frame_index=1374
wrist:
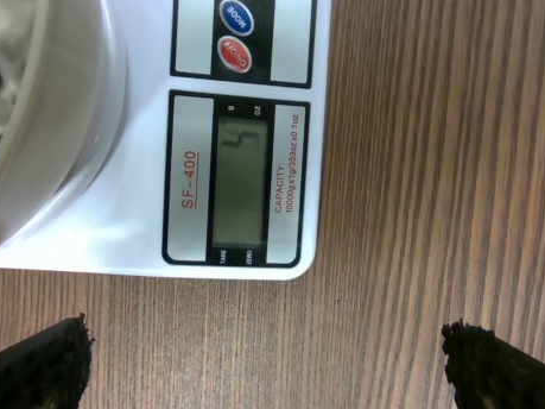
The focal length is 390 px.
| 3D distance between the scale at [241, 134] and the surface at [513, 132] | 12.5 centimeters |
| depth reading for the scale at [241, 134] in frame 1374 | 15.3 centimeters |
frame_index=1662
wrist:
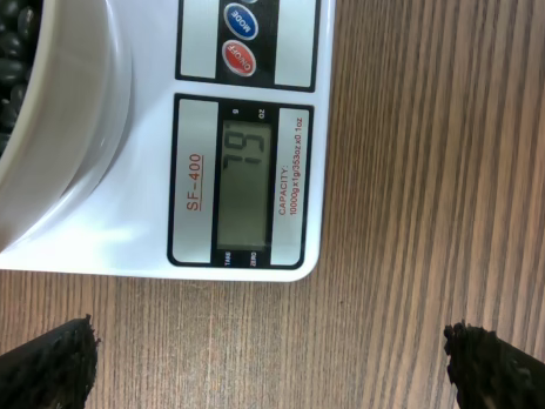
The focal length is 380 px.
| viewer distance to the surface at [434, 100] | 17.1 centimeters |
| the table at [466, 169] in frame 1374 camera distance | 17.5 centimeters |
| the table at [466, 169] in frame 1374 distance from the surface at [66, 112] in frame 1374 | 16.1 centimeters |
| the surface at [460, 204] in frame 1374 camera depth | 17.6 centimeters |
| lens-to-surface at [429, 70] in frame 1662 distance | 17.1 centimeters |
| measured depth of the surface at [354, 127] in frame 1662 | 17.2 centimeters |
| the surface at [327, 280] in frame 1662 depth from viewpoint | 17.7 centimeters |
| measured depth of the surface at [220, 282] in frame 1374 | 17.6 centimeters |
